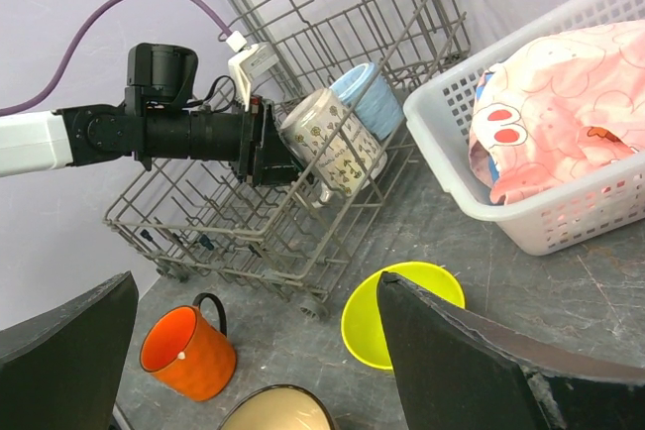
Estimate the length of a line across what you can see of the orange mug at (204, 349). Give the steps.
Physical size ~ 11.2 cm
Edge pixels: (159, 319), (234, 369)
Apparent size = sqrt((234 - 159)**2 + (369 - 319)**2) = 90 px
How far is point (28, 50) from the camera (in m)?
0.699
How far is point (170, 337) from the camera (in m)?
0.527
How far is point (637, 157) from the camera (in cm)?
28.8
